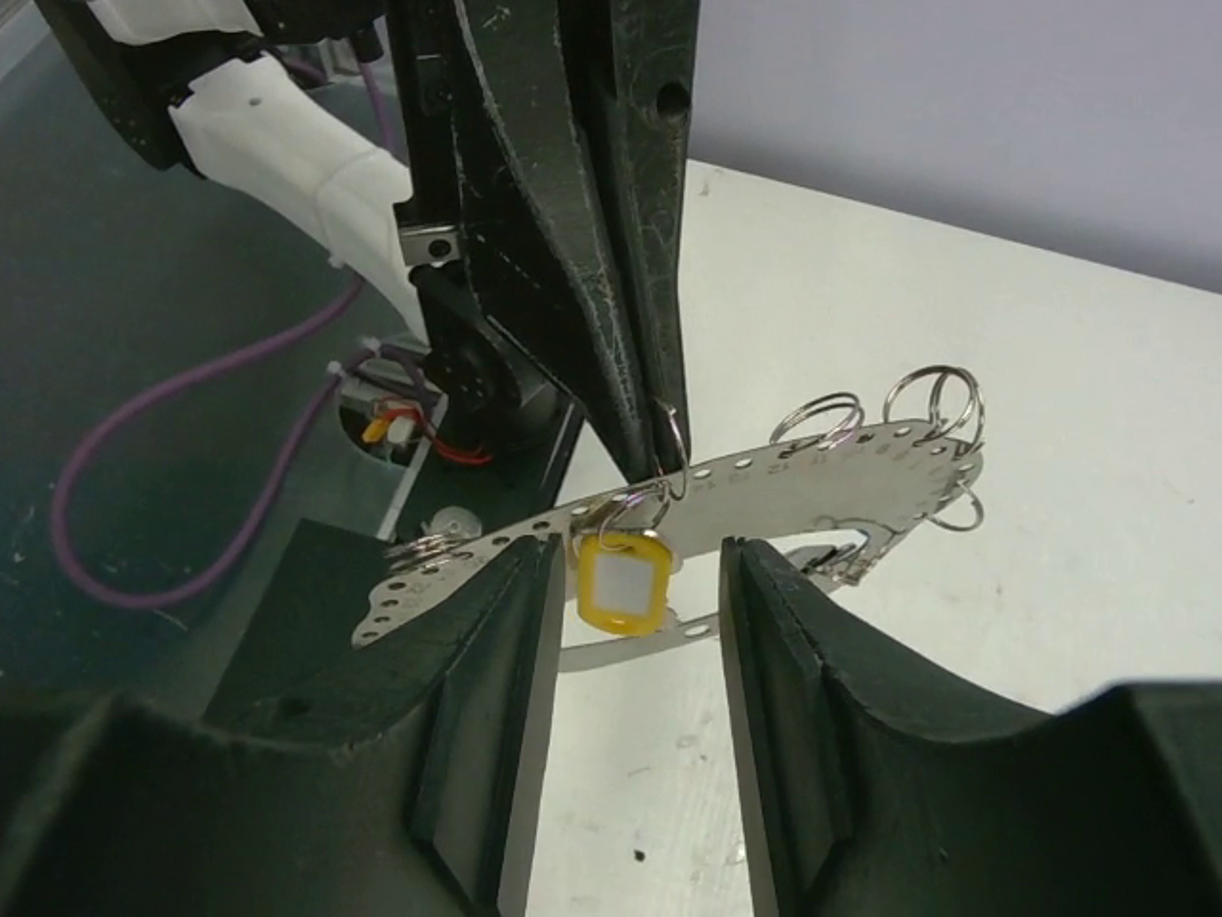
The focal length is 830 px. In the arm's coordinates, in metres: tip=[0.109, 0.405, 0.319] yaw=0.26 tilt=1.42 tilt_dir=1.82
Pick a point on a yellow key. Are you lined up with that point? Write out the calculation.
Yellow key: pixel (625, 568)
Spot straight below the gripper: (588, 812)
Offset right in the image ≈ -0.001 m
Offset up in the image ≈ 0.014 m
Image right, in the arm's axes = (cos(yaw), sin(yaw)) = (cos(0.26), sin(0.26)) = (0.966, 0.257)
Image up, in the arm's axes = (-sin(yaw), cos(yaw)) = (-0.257, 0.966)
Move = offset right × image right + offset up × image up = -0.001 × (0.966, 0.257) + 0.014 × (-0.257, 0.966) = (-0.005, 0.013) m
Goal = tip + move = (0.109, 0.405) + (-0.005, 0.013) = (0.104, 0.418) m
Length of the move = √((-0.005)² + 0.013²) = 0.014 m
Lined up (within 0.02 m)? 0.014 < 0.02, so yes
